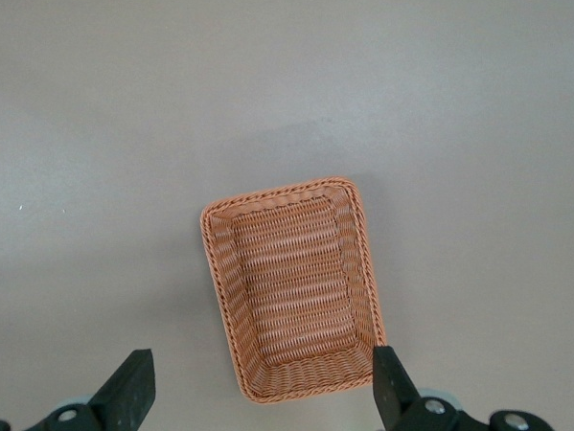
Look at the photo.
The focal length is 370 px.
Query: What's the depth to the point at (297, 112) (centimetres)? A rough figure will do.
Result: 59 centimeters
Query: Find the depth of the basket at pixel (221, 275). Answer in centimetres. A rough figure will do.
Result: 58 centimeters
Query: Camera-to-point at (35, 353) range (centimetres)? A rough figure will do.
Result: 67 centimeters
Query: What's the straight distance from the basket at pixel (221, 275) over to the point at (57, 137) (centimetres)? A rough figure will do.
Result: 36 centimeters
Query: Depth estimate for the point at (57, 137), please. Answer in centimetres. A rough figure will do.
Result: 61 centimeters
